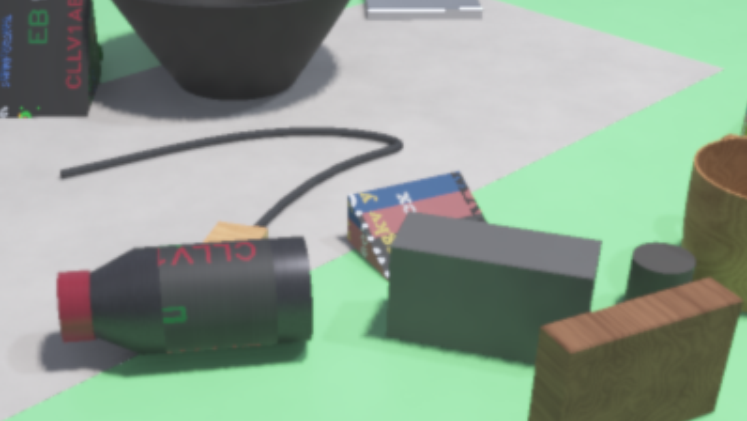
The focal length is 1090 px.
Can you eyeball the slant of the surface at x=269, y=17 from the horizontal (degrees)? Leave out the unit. 62
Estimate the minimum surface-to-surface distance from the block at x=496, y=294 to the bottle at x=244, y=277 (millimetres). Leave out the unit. 34
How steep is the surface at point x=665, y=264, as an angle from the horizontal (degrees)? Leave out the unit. 2
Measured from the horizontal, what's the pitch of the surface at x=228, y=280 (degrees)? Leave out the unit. 43
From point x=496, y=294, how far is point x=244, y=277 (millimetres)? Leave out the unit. 104
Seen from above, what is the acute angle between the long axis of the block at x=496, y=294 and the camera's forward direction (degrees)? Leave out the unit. 75
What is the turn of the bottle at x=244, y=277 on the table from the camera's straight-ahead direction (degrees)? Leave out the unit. 79
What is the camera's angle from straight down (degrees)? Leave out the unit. 62
